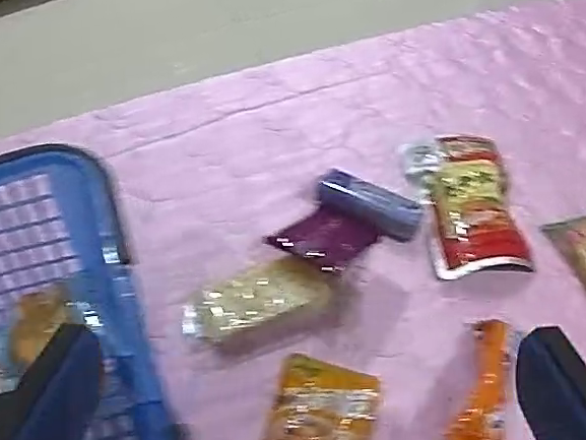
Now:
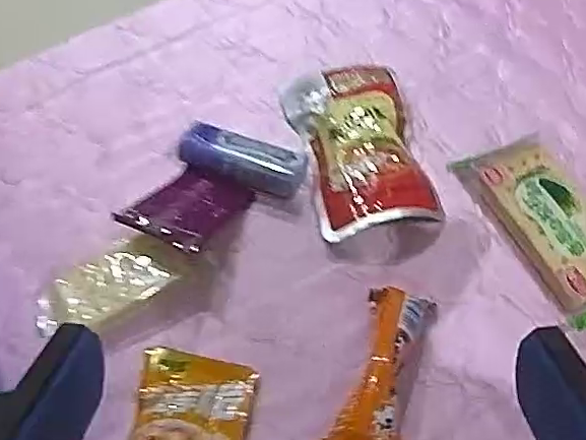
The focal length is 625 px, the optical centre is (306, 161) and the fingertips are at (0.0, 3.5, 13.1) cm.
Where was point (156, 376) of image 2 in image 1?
[294, 379]
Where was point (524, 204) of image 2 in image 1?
out of view
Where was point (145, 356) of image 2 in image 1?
[285, 361]
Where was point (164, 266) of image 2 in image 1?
[305, 286]
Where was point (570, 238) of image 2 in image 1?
out of view
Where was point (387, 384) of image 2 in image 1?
[498, 393]
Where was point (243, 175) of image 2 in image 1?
[373, 217]
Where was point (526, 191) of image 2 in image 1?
out of view
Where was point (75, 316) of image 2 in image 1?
[220, 323]
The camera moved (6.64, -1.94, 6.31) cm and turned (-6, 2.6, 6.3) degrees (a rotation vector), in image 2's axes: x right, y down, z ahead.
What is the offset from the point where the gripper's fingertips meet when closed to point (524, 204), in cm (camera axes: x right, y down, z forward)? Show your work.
Match in image 1: out of view, so can't triangulate
Estimated depth: about 35.7 cm
Right of the camera: about 13.0 cm
Down from the camera: about 2.6 cm
Offset = (right, down, depth) - fingertips = (13.0, 2.6, 35.7) - (0.0, 3.5, 13.1) = (13.0, -0.9, 22.6) cm
Would closing now pinch that exact spot? no
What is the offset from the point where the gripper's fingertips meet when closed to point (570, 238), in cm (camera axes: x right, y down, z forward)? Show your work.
Match in image 1: out of view, so can't triangulate
Estimated depth: about 34.0 cm
Right of the camera: about 15.4 cm
Down from the camera: about 4.5 cm
Offset = (right, down, depth) - fingertips = (15.4, 4.5, 34.0) - (0.0, 3.5, 13.1) = (15.4, 1.0, 20.9) cm
Would closing now pinch that exact spot? no
